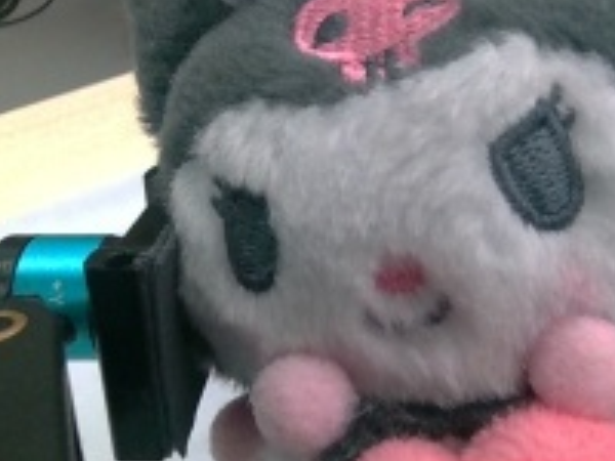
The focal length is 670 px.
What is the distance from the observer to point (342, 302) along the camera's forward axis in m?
0.07

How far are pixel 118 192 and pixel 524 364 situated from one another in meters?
0.22

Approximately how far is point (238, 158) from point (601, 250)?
0.04 meters

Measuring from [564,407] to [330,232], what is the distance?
3.0cm

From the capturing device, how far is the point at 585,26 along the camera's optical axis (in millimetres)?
69

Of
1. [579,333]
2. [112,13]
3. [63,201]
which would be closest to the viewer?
[579,333]

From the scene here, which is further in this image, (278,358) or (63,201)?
(63,201)

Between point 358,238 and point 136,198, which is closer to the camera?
point 358,238

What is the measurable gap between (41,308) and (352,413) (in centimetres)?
3.6

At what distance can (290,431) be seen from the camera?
0.240ft

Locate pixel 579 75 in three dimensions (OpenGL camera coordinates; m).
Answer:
(0.029, 0.017, -0.069)

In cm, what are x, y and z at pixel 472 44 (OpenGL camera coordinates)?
(1.8, 2.0, -7.0)

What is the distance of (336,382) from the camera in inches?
2.93

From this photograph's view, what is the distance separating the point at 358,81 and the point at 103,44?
4.157ft

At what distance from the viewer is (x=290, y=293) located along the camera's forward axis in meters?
0.08

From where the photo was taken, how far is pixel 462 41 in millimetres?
70

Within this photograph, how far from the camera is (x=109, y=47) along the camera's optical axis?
4.034ft

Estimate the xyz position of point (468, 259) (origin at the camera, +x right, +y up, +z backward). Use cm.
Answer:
(1.7, -0.3, -6.8)

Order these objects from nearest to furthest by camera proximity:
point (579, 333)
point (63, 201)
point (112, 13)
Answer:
point (579, 333) → point (63, 201) → point (112, 13)

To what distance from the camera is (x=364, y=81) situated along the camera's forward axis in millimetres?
72

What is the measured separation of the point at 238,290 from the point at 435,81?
1.30 inches

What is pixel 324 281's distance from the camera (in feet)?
0.24

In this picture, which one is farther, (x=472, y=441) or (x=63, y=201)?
(x=63, y=201)
